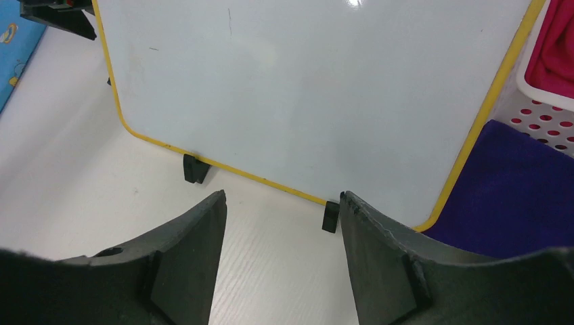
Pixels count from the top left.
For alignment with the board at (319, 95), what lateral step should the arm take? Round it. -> 1 inch to the right
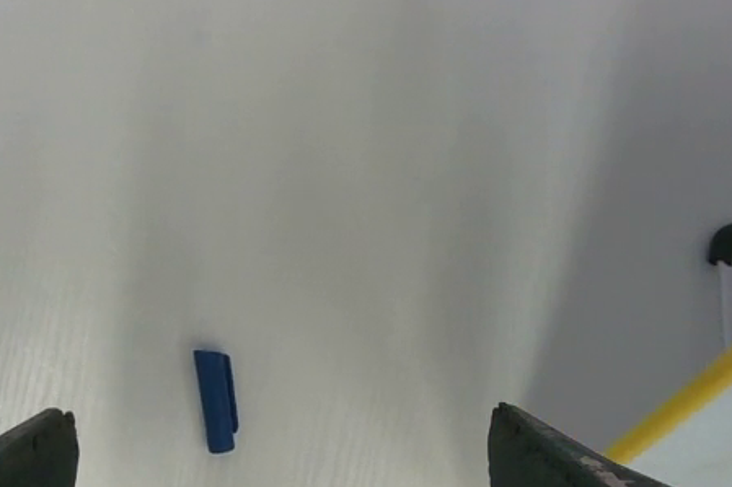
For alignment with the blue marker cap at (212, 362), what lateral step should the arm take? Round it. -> 1 inch to the left
